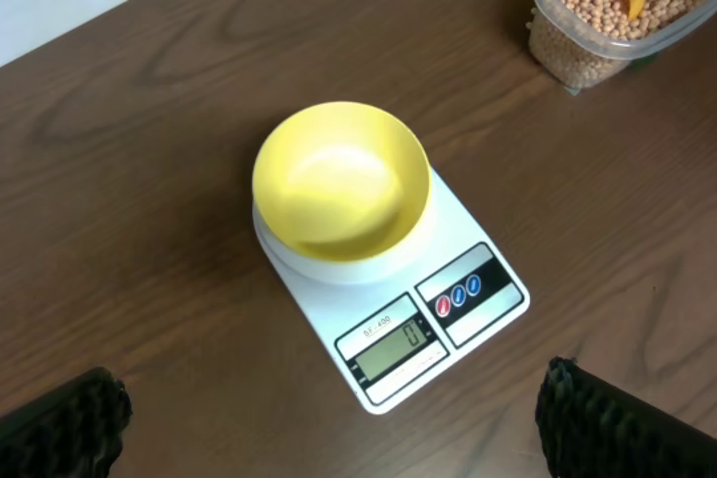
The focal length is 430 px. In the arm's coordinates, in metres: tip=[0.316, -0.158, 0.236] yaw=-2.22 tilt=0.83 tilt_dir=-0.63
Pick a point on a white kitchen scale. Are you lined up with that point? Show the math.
White kitchen scale: pixel (400, 324)
Spot straight below the gripper: (339, 402)
Error right in the picture ≈ 0.045 m
Error up in the picture ≈ 0.054 m
Picture right, in the arm's axes = (cos(yaw), sin(yaw)) = (cos(-2.22), sin(-2.22)) = (-0.605, -0.797)
Picture up, in the arm's axes = (-sin(yaw), cos(yaw)) = (0.797, -0.605)
Move = error right × picture right + error up × picture up = 0.045 × (-0.605, -0.797) + 0.054 × (0.797, -0.605) = (0.016, -0.069) m
Target = tip + move = (0.316, -0.158) + (0.016, -0.069) = (0.332, -0.227) m
Distance to move = √(0.016² + (-0.069)²) = 0.071 m
Lined up (within 0.02 m)? 0.071 ≥ 0.02, so no
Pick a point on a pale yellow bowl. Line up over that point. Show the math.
Pale yellow bowl: pixel (340, 167)
Spot straight below the gripper: (339, 402)
Error right in the picture ≈ 0.001 m
Error up in the picture ≈ 0.170 m
Picture right, in the arm's axes = (cos(yaw), sin(yaw)) = (cos(-2.22), sin(-2.22)) = (-0.605, -0.797)
Picture up, in the arm's axes = (-sin(yaw), cos(yaw)) = (0.797, -0.605)
Move = error right × picture right + error up × picture up = 0.001 × (-0.605, -0.797) + 0.170 × (0.797, -0.605) = (0.135, -0.104) m
Target = tip + move = (0.316, -0.158) + (0.135, -0.104) = (0.451, -0.262) m
Distance to move = √(0.135² + (-0.104)²) = 0.170 m
Lined up before moving (within 0.02 m)? 0.170 ≥ 0.02, so no
